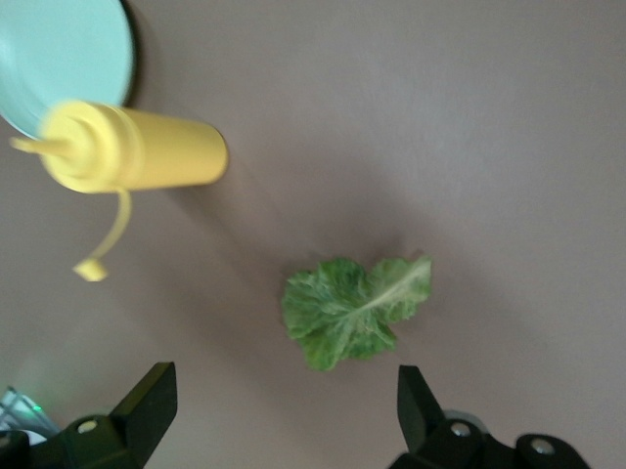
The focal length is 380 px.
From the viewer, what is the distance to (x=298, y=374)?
0.431 metres

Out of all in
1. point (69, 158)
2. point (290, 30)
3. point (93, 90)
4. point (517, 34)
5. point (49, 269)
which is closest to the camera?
point (69, 158)

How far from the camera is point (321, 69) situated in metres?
0.364

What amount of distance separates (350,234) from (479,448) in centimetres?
29.7

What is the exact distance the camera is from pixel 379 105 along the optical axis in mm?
358

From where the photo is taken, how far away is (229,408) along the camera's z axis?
0.461 m

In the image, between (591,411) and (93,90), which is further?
(93,90)

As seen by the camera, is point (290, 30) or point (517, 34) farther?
point (290, 30)

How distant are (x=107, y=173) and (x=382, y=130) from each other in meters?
0.239

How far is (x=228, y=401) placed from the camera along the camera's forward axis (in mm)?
459

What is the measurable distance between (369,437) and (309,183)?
29.3 cm

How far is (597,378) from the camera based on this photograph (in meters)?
0.359

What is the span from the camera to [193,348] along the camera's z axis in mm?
457

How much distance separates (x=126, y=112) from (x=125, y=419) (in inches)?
9.06

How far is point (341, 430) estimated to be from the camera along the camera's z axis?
43.2cm

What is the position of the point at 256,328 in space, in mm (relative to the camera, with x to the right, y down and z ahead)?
(-67, 106, 432)

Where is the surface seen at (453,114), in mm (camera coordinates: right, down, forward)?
(127, -112, 346)
